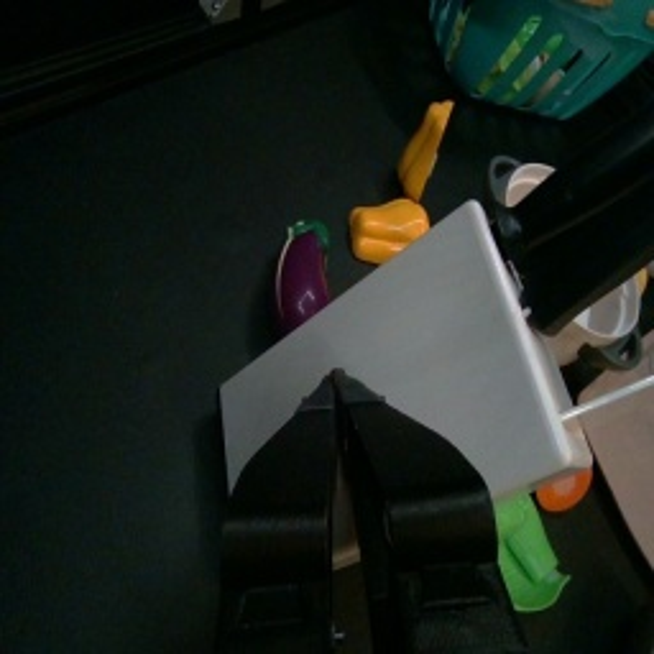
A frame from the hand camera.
### Is it the yellow pepper @ column 384, row 231 or the eggplant @ column 302, row 269 that's farther from the camera? Reply in plain English.
The yellow pepper is farther.

### Compared to the surface at column 297, row 215, how much farther from the lens is the surface at column 320, row 77? Reply in plain English.
My estimate is 6.4 cm.

### Who's farther from the camera here, the surface at column 49, row 88 or the surface at column 453, row 185? Reply in plain English.
The surface at column 453, row 185 is more distant.

### What's the distance from my viewpoint to the surface at column 358, row 185? Reply in plain English.
31.9 cm from the camera.

